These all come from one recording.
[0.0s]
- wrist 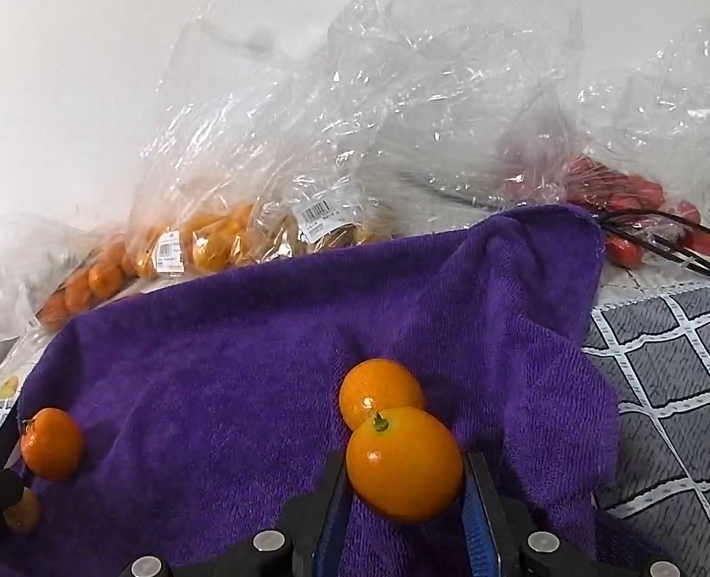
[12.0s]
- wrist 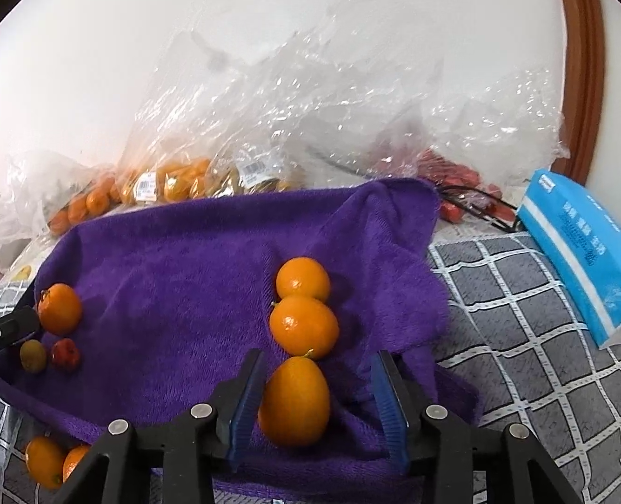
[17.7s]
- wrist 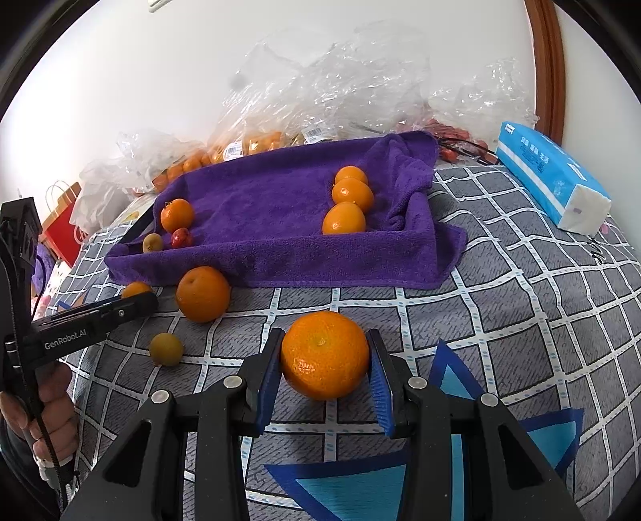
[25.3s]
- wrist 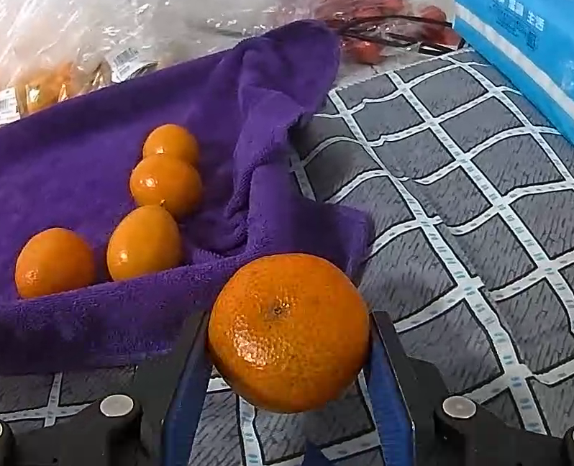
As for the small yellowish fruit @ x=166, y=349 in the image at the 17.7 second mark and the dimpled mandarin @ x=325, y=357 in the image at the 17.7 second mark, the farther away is the small yellowish fruit.
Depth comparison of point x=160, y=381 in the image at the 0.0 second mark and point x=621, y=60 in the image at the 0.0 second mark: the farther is point x=621, y=60 in the image at the 0.0 second mark.
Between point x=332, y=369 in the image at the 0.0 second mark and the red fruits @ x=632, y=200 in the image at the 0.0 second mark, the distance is 21.7 cm.
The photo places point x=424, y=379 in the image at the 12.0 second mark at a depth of 10.1 cm.
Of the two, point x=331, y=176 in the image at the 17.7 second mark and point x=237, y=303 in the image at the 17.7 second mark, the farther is point x=331, y=176 in the image at the 17.7 second mark.
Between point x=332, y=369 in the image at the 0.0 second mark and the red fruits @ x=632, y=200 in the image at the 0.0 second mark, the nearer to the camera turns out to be point x=332, y=369 in the image at the 0.0 second mark.
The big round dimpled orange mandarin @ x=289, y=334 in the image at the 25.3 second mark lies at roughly 9.8 cm from the camera.
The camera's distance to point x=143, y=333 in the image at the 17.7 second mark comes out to 16.4 cm.
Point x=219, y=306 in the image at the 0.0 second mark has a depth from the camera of 25.0 cm.
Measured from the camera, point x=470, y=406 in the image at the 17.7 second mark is 6.5 cm away.
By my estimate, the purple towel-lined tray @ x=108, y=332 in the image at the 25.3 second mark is 15.6 cm from the camera.
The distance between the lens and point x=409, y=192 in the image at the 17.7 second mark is 17.2 cm.
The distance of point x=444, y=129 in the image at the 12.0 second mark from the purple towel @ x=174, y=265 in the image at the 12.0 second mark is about 33.1 cm.
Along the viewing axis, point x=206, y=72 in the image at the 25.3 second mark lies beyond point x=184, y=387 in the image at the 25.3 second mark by 20.2 cm.
